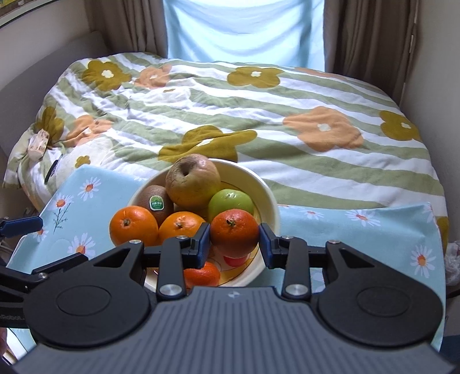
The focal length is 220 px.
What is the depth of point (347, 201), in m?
0.482
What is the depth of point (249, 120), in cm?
73.5
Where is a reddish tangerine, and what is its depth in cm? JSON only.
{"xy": [234, 233], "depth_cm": 12.3}
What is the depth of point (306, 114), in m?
0.741
